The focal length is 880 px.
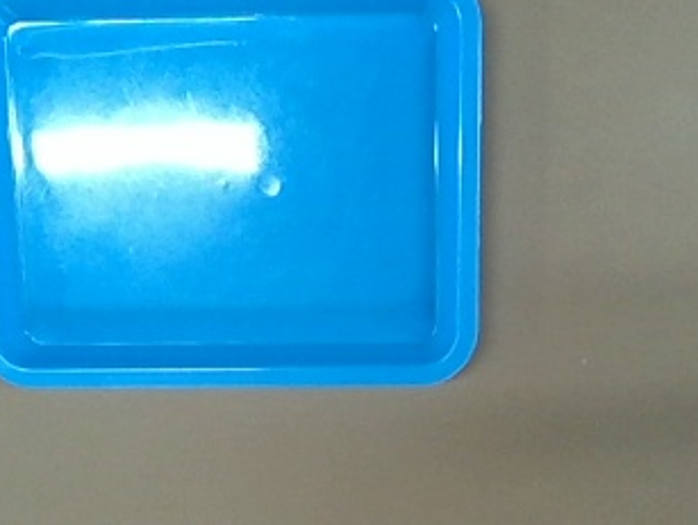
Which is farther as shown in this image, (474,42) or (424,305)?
(424,305)

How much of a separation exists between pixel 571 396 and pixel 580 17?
25.2cm

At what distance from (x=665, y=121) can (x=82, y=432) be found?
44.9 cm

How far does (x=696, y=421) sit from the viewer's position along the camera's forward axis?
1.988 ft

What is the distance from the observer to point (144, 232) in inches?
23.63

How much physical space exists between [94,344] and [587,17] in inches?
15.53

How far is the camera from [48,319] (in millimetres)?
605

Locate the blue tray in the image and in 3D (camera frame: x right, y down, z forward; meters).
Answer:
(239, 264), at (-0.074, 0.003, 0.601)

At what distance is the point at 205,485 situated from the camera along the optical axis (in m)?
0.612

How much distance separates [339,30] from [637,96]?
0.656 feet

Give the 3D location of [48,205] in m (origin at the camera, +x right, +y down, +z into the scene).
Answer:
(-0.202, -0.037, 0.600)

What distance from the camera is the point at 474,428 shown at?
1.994ft

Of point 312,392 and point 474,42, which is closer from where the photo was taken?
point 474,42

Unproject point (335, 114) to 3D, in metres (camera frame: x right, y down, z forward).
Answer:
(-0.009, -0.096, 0.594)

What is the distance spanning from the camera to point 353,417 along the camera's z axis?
1.995ft

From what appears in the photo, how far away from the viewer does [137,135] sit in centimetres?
59.6

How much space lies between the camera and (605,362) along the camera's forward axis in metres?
0.604
